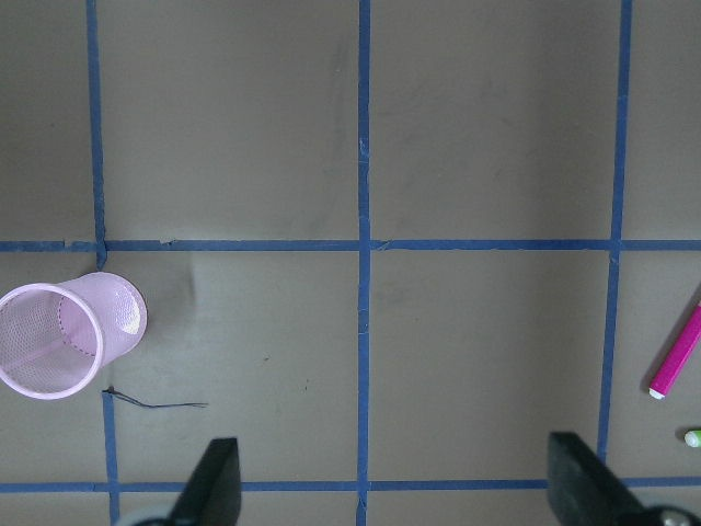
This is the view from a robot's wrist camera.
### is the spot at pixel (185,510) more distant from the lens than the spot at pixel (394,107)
nope

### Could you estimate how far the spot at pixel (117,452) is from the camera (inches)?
Depth: 19.7 in.

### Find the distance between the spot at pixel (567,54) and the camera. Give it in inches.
I'd estimate 18.3 in.

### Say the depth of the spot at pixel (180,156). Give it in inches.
I'd estimate 18.5 in.

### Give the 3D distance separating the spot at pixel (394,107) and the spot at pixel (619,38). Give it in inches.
It comes to 8.4 in.

